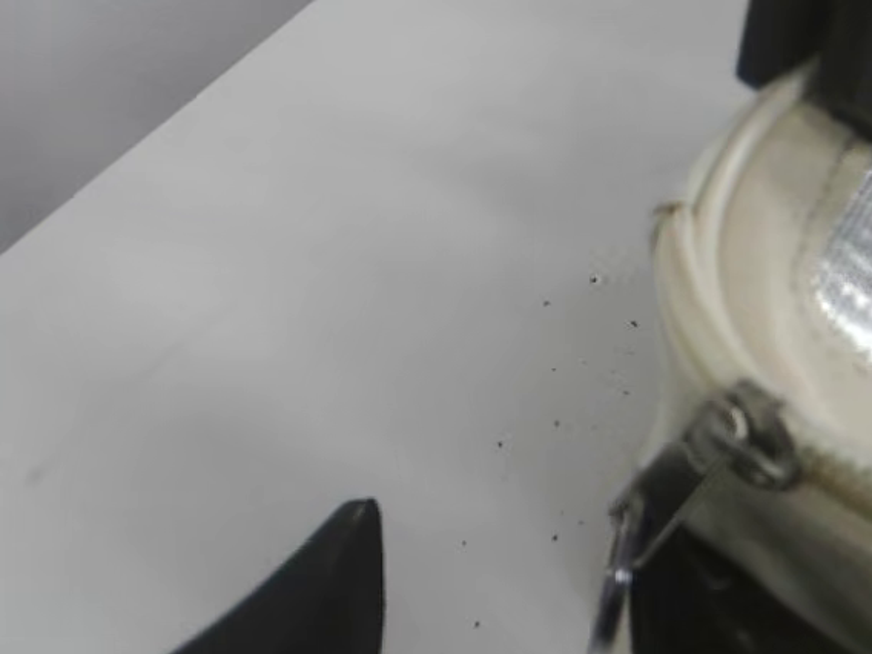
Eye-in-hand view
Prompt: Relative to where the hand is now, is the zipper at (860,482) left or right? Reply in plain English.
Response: In this image, the zipper at (860,482) sits on the gripper's right.

